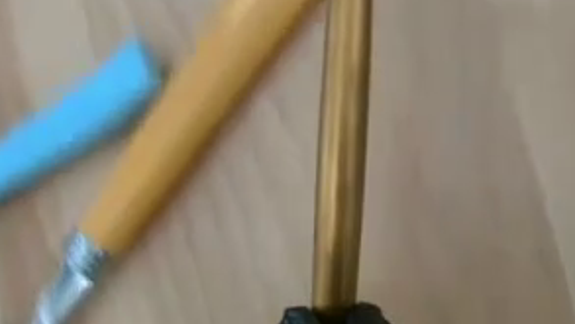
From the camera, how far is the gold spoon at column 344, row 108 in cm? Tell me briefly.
I'd estimate 10.7 cm.
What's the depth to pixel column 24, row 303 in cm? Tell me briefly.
16.5 cm.
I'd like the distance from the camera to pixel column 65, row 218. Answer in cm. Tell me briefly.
Maybe 16.5 cm.
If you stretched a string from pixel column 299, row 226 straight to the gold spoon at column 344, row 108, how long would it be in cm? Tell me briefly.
Estimated: 4.6 cm.
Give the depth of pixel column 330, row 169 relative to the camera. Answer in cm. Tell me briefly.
That's 10.7 cm.
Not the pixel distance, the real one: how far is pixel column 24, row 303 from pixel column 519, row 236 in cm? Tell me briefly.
They're about 12.5 cm apart.
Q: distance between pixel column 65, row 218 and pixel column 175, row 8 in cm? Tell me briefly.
I'd say 6.1 cm.
